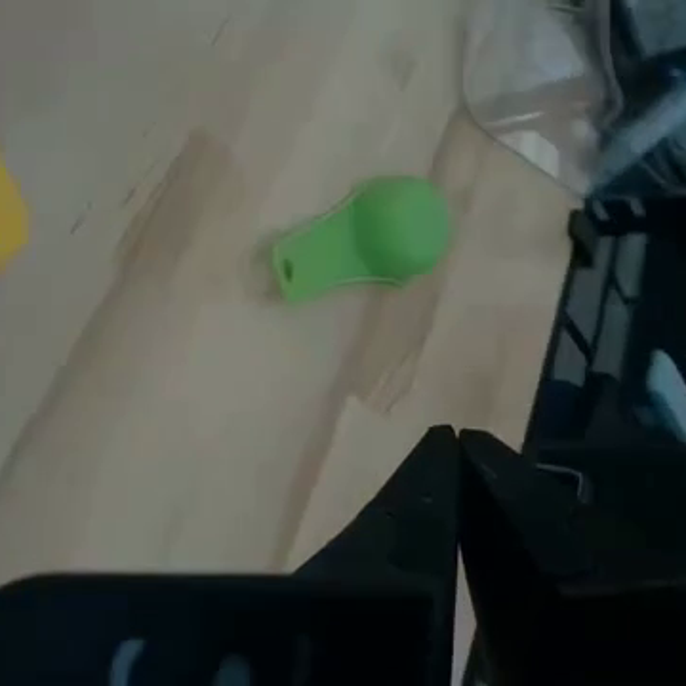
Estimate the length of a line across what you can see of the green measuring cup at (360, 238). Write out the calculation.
Actual size ≈ 4.9 cm
Edge pixels: (353, 192), (367, 281)
Size in pixels = √((367 − 353)² + (281 − 192)²) = 90 px
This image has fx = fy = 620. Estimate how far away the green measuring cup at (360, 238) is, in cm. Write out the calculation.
Distance = focal length × actual size / size in pixels = 620 × 4.9 / 90 = 33.8 cm
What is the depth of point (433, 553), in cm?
6.2
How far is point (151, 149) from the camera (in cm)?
24.9
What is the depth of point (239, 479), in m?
0.285
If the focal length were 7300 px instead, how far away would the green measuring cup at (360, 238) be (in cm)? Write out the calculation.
Distance = focal length × actual size / size in pixels = 7300 × 4.9 / 90 = 397.4 cm
